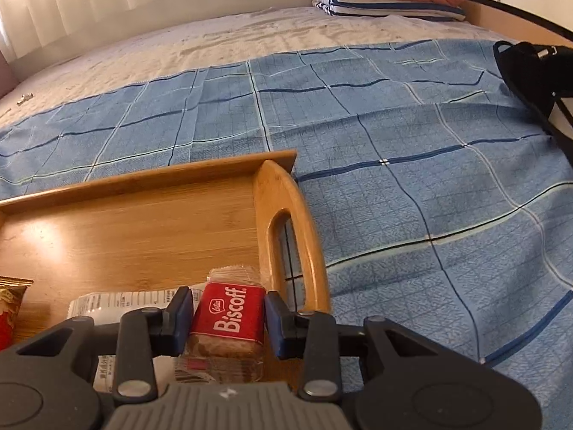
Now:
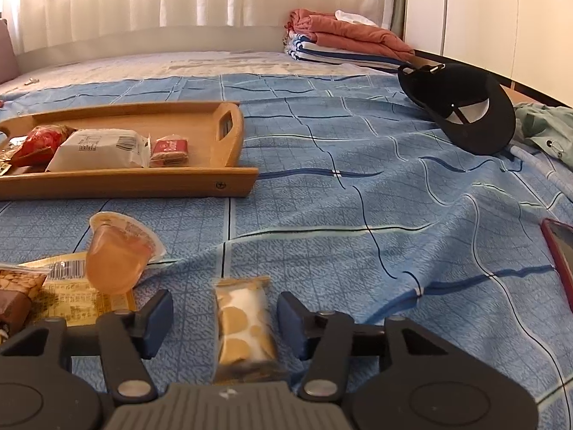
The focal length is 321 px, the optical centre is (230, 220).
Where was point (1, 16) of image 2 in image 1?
out of view
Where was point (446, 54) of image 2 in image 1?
[504, 0]
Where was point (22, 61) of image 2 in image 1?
[18, 67]
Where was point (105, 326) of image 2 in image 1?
on the gripper
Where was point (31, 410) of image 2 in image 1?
on the gripper
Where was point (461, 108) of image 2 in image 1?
[563, 100]
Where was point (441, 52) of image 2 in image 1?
out of view
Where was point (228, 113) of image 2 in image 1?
[285, 209]
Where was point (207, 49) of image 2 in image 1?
[223, 13]
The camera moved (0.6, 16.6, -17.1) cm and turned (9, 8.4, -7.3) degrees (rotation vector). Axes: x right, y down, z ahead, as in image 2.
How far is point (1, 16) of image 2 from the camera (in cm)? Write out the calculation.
Match in image 1: out of view, so can't triangulate
Depth by eye ≈ 122.2 cm
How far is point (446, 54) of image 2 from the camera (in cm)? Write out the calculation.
Match in image 1: (504, 0)
Lens distortion: too large to triangulate
Depth by eye ≈ 93.3 cm
